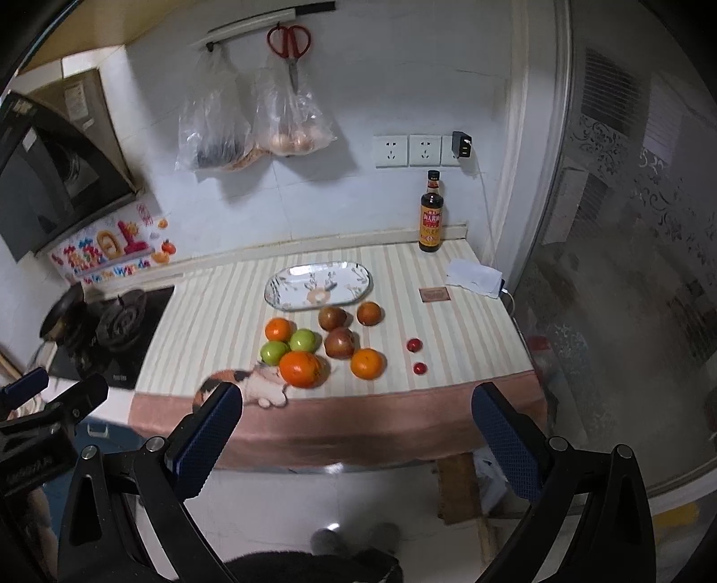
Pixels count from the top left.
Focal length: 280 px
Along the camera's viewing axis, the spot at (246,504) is 37.7 inches out.
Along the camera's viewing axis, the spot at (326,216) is 29.9 inches out.
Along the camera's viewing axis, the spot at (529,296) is 27.6 inches out.
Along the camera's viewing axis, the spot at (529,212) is 23.8 inches out.
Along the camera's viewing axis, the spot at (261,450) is 19.5 inches out.
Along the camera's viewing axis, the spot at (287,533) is 34.2 inches out.
